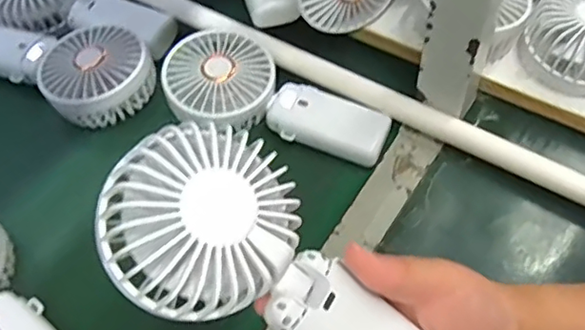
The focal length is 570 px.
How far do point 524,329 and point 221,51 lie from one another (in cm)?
30.6

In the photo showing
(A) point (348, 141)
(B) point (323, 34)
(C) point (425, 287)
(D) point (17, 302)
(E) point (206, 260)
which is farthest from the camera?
(B) point (323, 34)

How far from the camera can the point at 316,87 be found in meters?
0.47

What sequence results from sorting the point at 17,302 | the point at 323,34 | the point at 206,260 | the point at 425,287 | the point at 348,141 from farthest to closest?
the point at 323,34 > the point at 348,141 > the point at 17,302 > the point at 425,287 > the point at 206,260

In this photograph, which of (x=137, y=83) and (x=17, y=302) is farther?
(x=137, y=83)

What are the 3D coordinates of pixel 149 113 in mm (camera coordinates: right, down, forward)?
(-118, -43, 484)

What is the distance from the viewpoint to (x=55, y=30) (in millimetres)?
539

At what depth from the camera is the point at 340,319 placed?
26.9cm

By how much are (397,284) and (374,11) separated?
27.7 centimetres

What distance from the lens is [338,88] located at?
47.3 centimetres

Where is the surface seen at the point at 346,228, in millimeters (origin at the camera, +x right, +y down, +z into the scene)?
(39, 46, 413)

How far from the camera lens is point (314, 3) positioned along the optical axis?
45.5cm

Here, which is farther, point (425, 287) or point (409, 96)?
point (409, 96)

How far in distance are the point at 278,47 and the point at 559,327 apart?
0.31 meters

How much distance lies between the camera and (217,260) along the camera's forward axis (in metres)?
0.25

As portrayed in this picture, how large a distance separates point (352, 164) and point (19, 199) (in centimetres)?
25.7

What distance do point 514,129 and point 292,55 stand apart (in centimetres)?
19.3

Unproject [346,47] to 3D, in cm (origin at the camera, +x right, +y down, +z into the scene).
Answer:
(4.8, -10.3, 49.8)

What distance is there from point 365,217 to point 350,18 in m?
0.17

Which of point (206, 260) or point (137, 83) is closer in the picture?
point (206, 260)

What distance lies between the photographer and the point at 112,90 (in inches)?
18.10

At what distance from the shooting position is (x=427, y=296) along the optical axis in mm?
279

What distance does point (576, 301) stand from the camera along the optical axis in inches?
11.89
